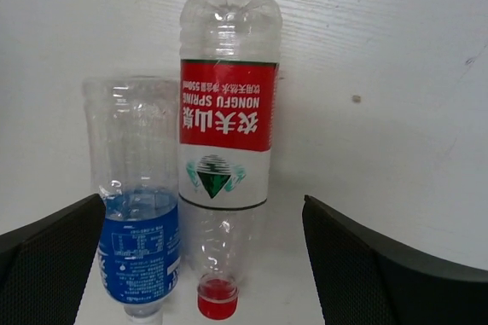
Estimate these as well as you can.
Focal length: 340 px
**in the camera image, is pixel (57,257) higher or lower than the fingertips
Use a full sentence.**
Pixel (57,257) is lower in the camera image.

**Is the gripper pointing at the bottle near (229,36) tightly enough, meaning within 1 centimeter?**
No.

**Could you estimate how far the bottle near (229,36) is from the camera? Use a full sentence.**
The estimated depth of the bottle near (229,36) from the camera is 18.6 centimeters.

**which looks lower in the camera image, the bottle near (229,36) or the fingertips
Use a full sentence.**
In the camera image, the fingertips appear lower than the bottle near (229,36).

